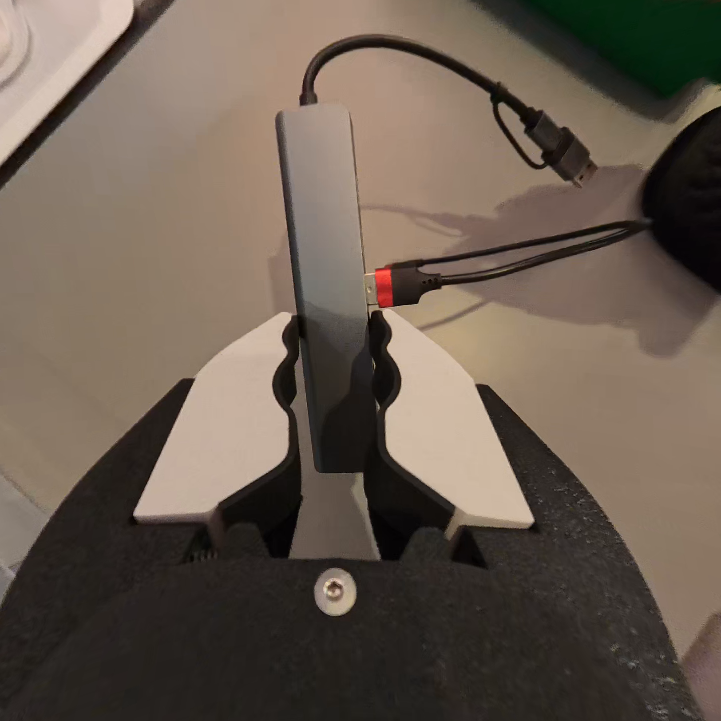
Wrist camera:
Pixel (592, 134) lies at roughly 27.1cm from the camera.
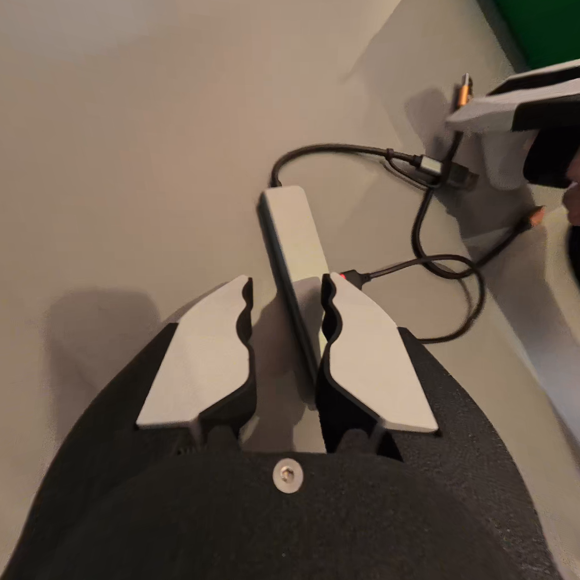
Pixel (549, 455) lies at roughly 20.5cm from the camera.
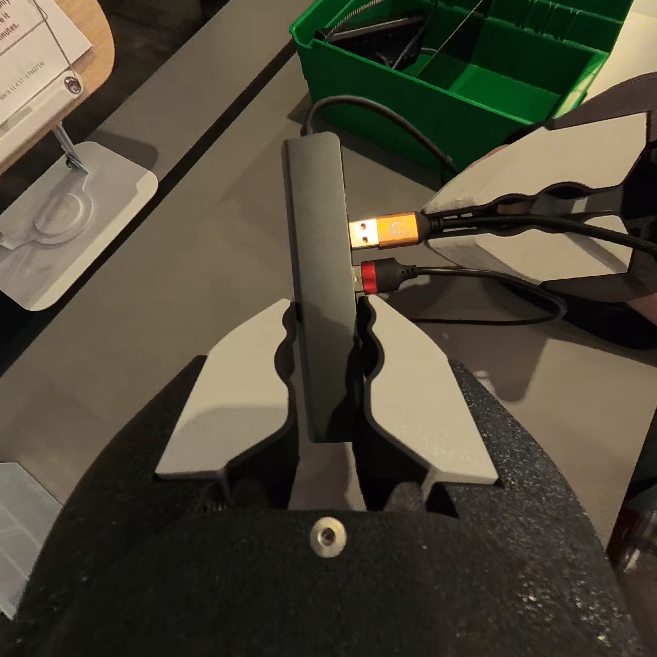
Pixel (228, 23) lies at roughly 49.3cm from the camera.
